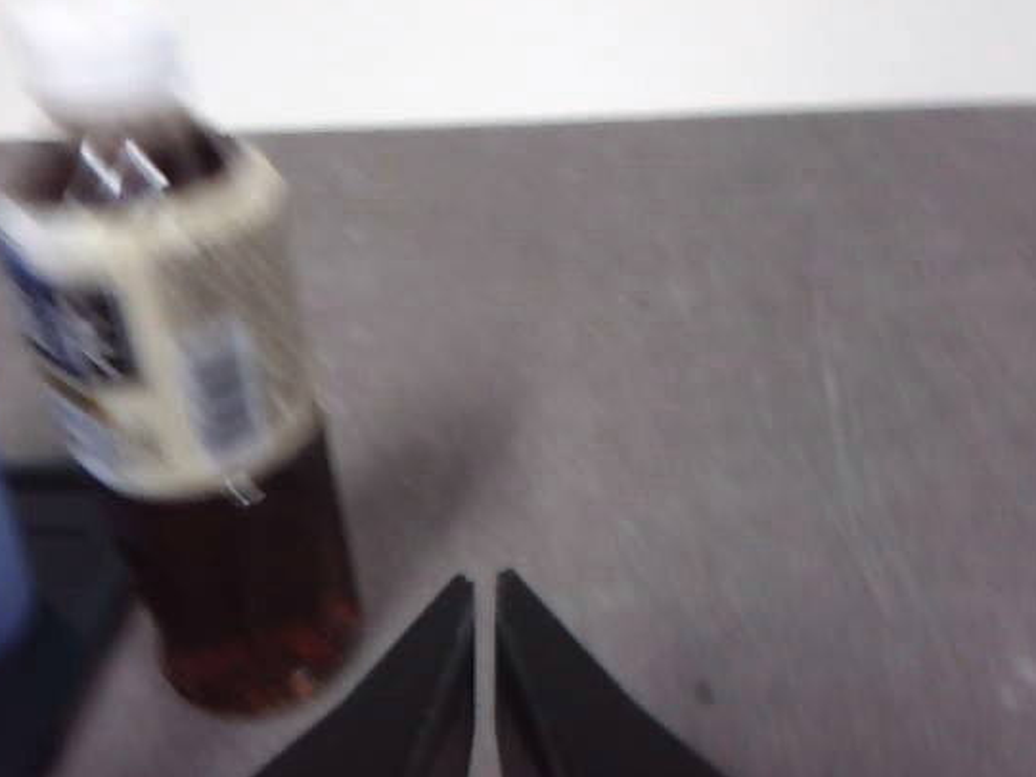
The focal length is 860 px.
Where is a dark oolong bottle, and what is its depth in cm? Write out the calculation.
Pixel: (188, 399)
Endpoints: (50, 401), (299, 306)
Span in the image = sqrt((299 - 50)^2 + (401 - 306)^2) = 267 px
Actual span ≈ 6.2 cm
Distance from the camera = focal length * actual span / span in the image = 860 * 6.2 / 267 = 20.0 cm
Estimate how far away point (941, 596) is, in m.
0.297
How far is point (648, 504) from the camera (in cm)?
33.9
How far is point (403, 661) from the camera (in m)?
0.095
